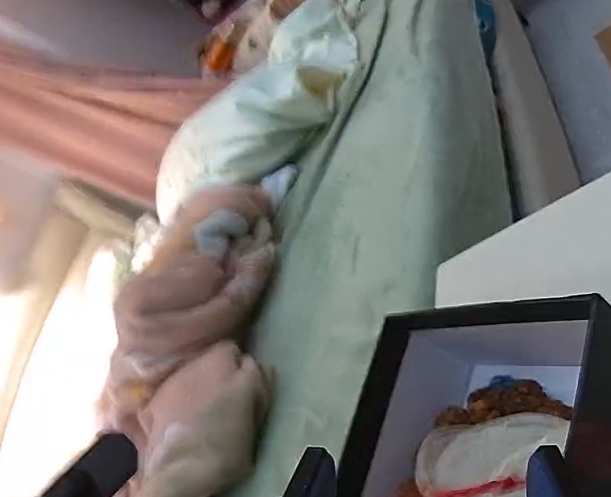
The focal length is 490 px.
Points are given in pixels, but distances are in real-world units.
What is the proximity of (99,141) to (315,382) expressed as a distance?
2028 mm

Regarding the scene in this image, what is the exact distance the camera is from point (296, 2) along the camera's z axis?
5.016ft

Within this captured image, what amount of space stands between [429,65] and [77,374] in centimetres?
184.5

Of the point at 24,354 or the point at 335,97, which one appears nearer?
the point at 335,97

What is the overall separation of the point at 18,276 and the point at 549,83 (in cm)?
223.9

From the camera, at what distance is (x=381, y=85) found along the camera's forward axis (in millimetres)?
621

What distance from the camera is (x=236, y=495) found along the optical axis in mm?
378

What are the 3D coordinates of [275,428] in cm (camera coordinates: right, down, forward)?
(-2.8, 14.4, 37.9)

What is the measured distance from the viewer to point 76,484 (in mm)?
127

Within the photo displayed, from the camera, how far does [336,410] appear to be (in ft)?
1.029

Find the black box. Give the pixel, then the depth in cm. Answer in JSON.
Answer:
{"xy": [579, 426], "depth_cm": 10.3}

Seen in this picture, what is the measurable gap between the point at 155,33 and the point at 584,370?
244.9cm

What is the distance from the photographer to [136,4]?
2158 millimetres

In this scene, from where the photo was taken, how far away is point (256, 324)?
53.5cm

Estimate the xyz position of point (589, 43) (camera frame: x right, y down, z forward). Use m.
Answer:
(0.656, -0.550, 0.991)

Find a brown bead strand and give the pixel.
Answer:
(500, 398)

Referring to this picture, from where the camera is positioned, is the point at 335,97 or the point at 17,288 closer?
the point at 335,97

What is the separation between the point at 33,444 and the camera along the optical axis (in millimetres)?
1625

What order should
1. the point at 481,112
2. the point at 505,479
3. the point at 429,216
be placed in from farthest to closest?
1. the point at 481,112
2. the point at 429,216
3. the point at 505,479
